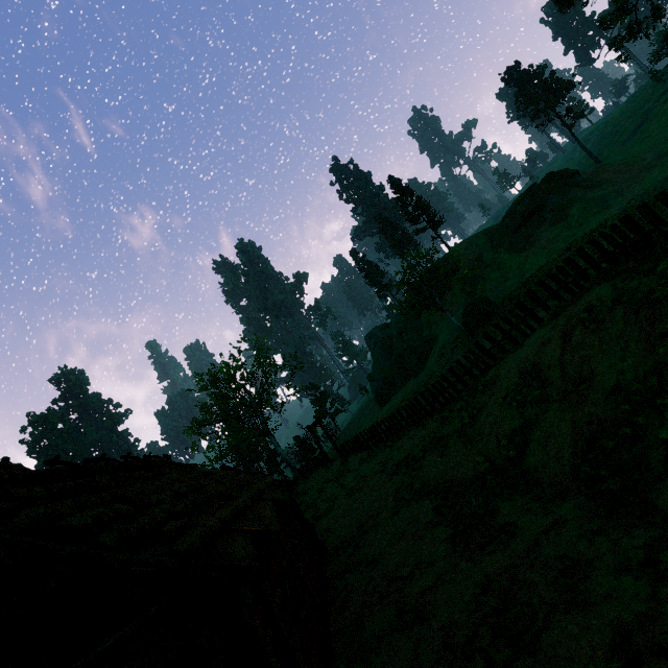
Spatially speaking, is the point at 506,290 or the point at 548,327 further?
the point at 506,290

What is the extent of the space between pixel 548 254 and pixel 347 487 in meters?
31.8

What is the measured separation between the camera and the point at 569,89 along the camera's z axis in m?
55.9

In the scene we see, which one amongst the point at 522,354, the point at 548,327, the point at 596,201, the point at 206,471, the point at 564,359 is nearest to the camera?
the point at 564,359

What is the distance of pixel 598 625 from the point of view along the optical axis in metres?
4.51

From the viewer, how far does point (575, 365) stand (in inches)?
340

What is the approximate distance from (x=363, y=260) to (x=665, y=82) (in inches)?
2334

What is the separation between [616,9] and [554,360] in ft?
128

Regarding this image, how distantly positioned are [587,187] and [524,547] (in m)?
45.3

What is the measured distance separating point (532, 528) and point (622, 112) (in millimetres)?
92819

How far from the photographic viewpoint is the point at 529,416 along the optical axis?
33.1ft

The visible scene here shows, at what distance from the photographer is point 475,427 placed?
12836 mm

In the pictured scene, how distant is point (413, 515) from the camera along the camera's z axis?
12.2 metres

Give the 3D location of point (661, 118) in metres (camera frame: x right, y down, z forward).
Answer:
(47.88, -31.54, 48.88)

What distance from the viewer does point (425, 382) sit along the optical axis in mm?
32031

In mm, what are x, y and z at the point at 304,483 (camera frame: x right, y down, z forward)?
(-2522, 12696, 28312)

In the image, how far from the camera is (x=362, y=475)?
19.6 m

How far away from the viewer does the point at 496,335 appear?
88.4 feet

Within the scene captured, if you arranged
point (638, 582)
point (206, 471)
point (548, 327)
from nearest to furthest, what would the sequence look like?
point (638, 582) → point (548, 327) → point (206, 471)

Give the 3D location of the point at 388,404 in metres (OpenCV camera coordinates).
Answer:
(7.56, 9.72, 46.06)

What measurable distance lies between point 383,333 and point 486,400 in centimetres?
5098

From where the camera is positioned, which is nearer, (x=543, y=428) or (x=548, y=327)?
(x=543, y=428)

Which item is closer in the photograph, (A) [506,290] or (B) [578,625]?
(B) [578,625]
